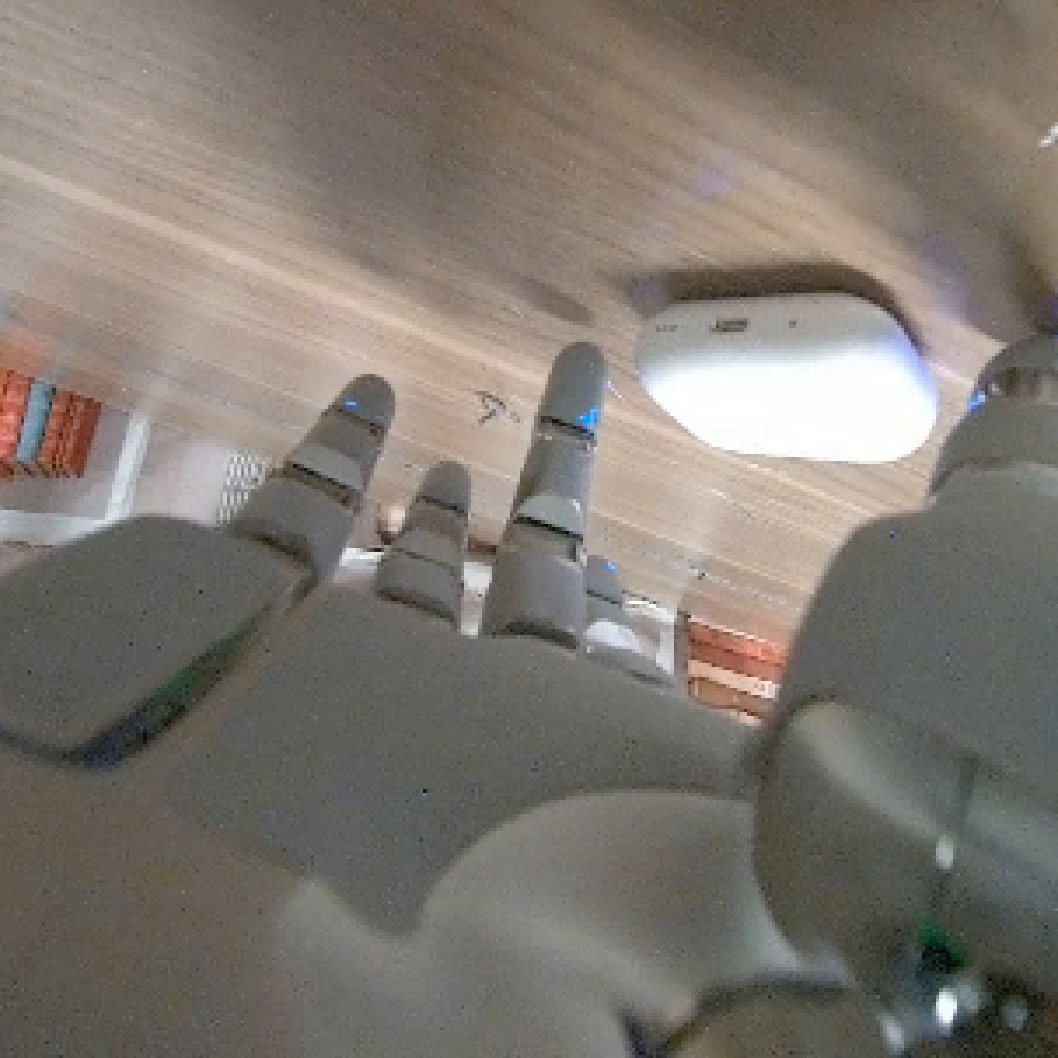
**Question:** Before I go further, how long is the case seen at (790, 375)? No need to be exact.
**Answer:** Approximately 6 cm.

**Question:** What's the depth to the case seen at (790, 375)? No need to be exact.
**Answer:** Approximately 15 cm.

